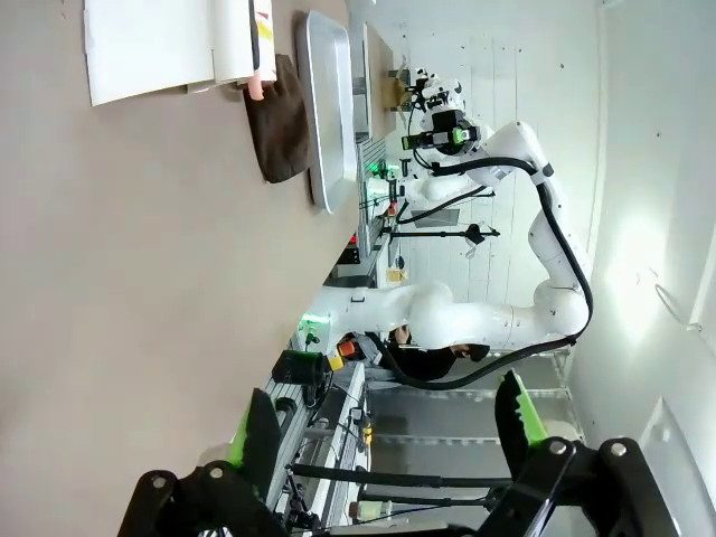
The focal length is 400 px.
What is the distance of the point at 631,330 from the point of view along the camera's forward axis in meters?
2.634

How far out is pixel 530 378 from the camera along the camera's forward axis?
4052 mm

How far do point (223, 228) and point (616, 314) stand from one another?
3370 millimetres

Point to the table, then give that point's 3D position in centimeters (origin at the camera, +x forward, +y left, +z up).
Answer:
(135, 280), at (26.4, 16.9, 0.7)

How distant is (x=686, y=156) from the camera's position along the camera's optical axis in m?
1.832

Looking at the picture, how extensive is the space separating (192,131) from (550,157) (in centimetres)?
350.8

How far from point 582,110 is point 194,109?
3582 millimetres

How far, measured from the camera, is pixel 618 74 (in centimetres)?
251.0

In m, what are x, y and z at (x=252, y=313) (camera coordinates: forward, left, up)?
(0.466, 0.135, -0.029)

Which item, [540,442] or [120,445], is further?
[120,445]

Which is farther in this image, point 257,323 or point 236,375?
point 257,323

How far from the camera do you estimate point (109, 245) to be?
0.234 metres

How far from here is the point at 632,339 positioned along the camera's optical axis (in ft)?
8.523

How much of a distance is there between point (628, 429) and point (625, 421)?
0.258 ft

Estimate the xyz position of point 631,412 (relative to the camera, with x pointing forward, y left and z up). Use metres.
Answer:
(2.498, -2.012, -0.927)

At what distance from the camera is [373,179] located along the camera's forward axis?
7.099 ft

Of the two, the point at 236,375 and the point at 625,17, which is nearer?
the point at 236,375

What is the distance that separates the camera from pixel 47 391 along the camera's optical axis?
178 mm
